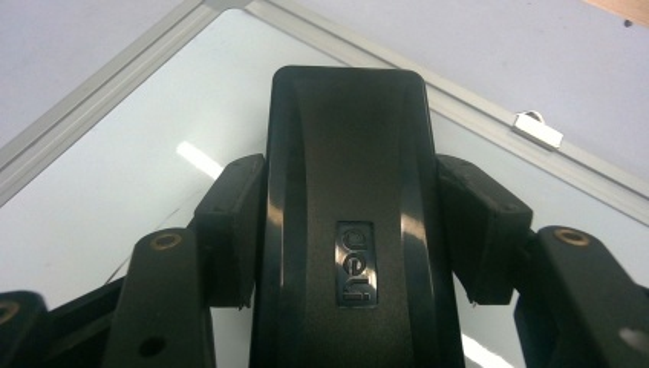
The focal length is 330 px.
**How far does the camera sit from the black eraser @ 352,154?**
about 8.7 cm

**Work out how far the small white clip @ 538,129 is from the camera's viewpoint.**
about 13.3 cm

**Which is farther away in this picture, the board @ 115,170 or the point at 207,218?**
the board @ 115,170

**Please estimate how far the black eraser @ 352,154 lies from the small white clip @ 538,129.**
about 9.2 cm

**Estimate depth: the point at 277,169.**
about 8.6 cm

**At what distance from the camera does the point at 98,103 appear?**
about 13.0 cm

